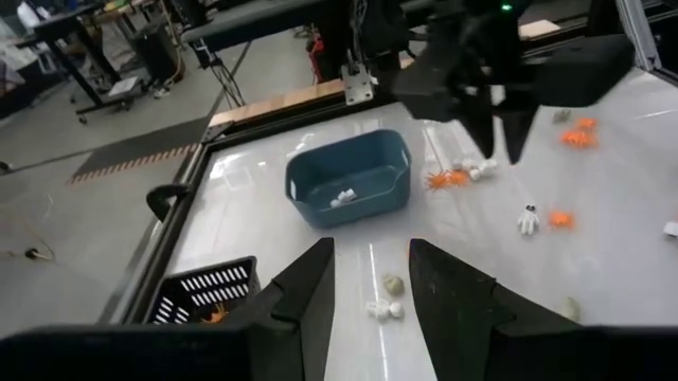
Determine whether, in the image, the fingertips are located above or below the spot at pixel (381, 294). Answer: above
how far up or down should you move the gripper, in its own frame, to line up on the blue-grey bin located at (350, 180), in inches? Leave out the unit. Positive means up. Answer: -3.6
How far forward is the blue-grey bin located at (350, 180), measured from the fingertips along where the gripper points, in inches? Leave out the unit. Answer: 14.4
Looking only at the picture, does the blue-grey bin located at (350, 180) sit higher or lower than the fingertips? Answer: higher
